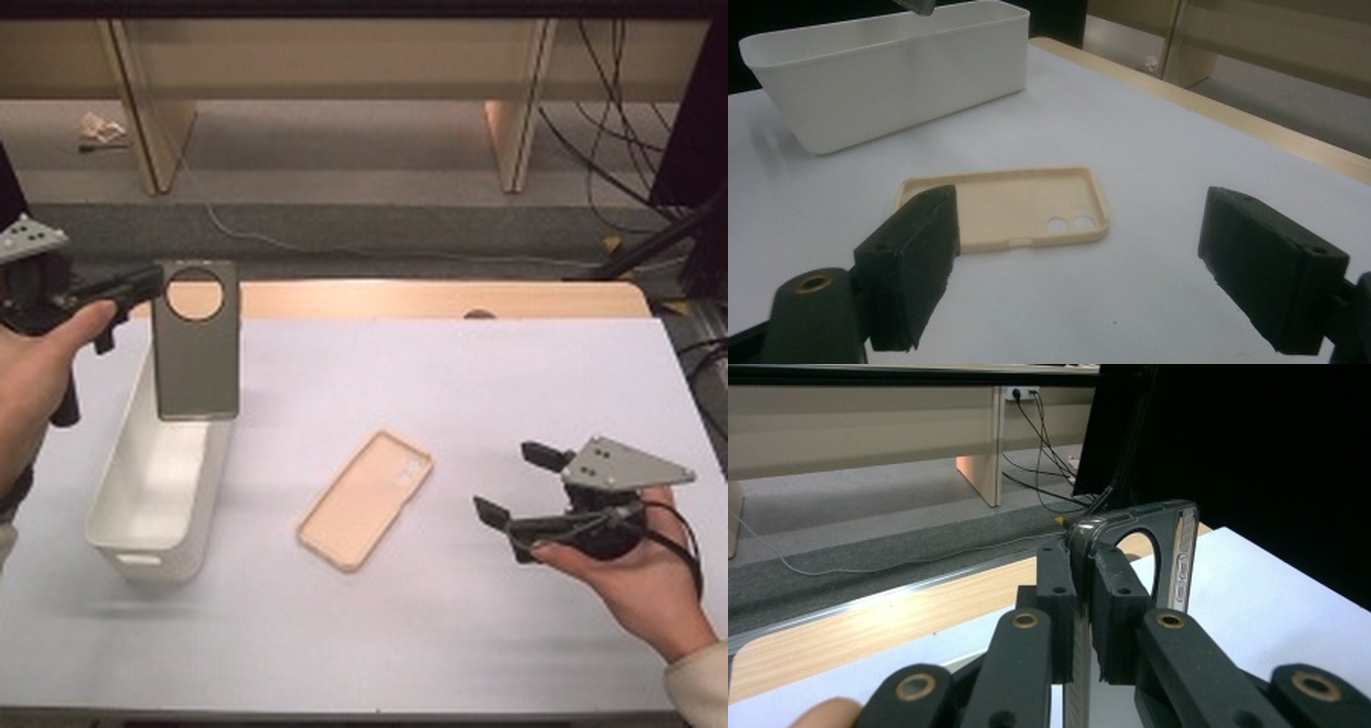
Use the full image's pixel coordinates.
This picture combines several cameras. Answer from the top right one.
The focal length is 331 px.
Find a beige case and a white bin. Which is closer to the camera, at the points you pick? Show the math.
Beige case: at (1016, 208), depth ≈ 27.1 cm
White bin: at (878, 72), depth ≈ 30.8 cm
Comparison: 27.1 < 30.8
Closer to the camera: beige case
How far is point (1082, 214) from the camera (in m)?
0.267
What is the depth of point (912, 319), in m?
0.067
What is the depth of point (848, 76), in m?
0.295
